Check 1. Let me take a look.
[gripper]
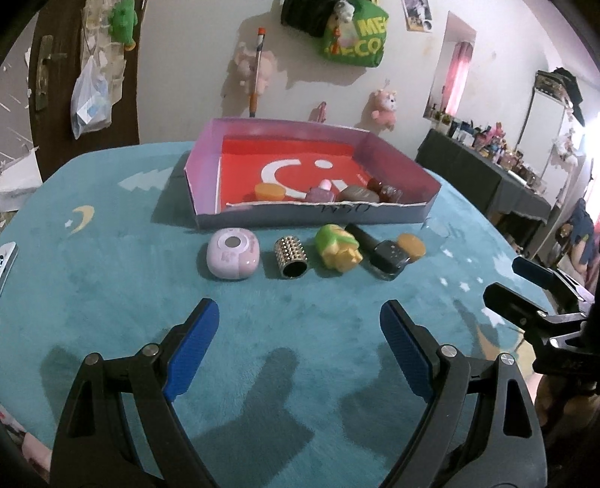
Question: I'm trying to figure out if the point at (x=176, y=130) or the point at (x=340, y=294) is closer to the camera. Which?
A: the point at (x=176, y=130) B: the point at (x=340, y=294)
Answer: B: the point at (x=340, y=294)

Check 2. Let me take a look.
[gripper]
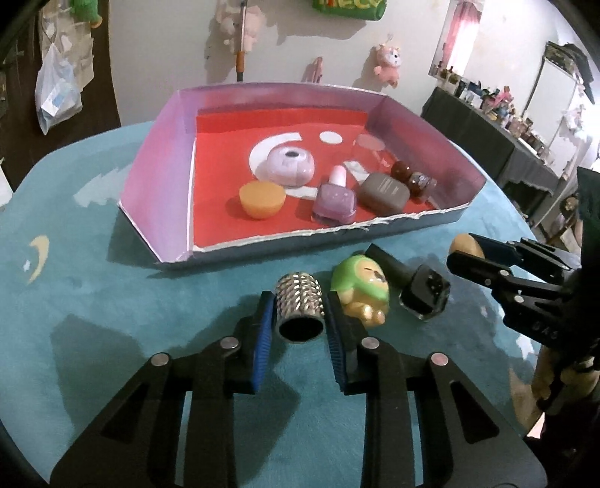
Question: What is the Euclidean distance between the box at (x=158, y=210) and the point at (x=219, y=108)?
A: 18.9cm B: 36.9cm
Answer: A: 18.9cm

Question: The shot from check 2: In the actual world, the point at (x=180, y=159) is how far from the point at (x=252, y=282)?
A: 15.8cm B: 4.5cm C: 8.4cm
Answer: A: 15.8cm

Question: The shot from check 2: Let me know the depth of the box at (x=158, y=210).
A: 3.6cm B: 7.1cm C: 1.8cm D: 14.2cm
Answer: D: 14.2cm

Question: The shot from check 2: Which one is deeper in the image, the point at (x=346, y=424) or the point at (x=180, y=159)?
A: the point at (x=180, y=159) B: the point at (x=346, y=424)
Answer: A: the point at (x=180, y=159)

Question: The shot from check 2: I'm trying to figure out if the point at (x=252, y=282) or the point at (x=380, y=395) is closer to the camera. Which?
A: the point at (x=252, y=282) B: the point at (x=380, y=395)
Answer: B: the point at (x=380, y=395)

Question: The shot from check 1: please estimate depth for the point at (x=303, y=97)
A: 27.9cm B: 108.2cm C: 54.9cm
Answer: B: 108.2cm

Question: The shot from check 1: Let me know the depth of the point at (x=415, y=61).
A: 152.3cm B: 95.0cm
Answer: B: 95.0cm

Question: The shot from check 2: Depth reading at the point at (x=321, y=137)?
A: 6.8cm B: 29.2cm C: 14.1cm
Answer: B: 29.2cm

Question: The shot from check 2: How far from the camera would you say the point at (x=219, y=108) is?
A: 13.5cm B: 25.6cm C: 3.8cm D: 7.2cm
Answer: B: 25.6cm

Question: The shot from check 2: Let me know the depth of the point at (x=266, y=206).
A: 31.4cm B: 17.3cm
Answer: B: 17.3cm

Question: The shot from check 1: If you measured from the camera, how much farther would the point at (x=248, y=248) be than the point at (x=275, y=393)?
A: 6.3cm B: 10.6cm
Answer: A: 6.3cm

